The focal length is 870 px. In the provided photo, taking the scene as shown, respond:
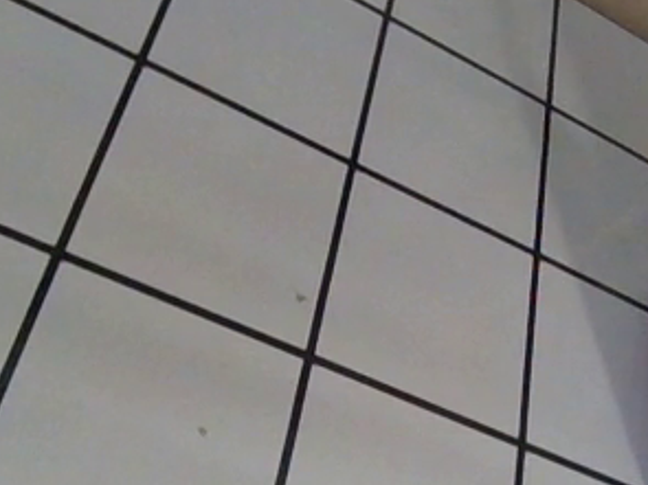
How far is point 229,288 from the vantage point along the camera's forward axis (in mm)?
329

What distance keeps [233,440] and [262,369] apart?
1.20 inches

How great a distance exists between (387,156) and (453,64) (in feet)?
0.271

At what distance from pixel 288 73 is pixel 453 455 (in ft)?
0.601

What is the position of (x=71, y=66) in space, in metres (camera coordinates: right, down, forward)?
(-0.099, -0.068, 0.349)

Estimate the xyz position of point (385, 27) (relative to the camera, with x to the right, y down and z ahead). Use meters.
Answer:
(0.030, -0.105, 0.446)

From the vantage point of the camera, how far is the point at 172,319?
0.312 meters

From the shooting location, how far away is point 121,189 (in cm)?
33.0

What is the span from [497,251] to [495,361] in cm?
5.8

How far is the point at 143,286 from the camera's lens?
0.313 metres

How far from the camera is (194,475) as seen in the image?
0.936 ft

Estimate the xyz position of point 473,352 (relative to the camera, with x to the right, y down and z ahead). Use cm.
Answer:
(6.3, 4.7, 36.7)

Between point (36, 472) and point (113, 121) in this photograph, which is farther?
point (113, 121)

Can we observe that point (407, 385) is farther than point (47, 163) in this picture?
Yes

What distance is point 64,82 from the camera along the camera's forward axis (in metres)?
0.343

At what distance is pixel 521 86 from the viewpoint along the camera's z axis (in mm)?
473

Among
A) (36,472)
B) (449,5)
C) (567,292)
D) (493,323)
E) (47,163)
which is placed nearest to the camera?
(36,472)

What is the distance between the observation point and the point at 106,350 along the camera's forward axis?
295 millimetres

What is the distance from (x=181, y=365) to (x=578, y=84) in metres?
0.302

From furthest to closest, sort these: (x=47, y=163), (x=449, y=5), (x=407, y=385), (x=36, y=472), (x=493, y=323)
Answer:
(x=449, y=5) → (x=493, y=323) → (x=407, y=385) → (x=47, y=163) → (x=36, y=472)

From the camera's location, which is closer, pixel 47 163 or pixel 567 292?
pixel 47 163

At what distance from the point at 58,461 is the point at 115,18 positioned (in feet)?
0.626

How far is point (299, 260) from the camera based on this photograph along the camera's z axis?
35.1 centimetres
